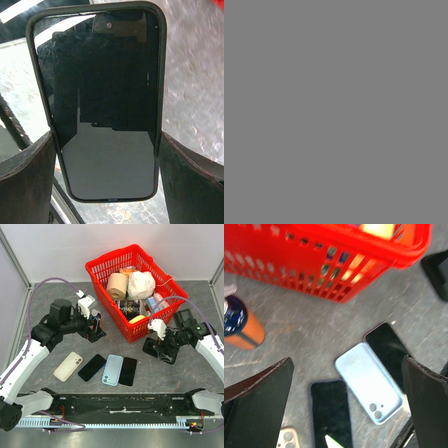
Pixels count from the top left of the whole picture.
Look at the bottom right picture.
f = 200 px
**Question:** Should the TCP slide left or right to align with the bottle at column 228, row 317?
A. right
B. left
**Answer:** B

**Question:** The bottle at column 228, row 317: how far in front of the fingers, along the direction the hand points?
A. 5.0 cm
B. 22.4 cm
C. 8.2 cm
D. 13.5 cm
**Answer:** C

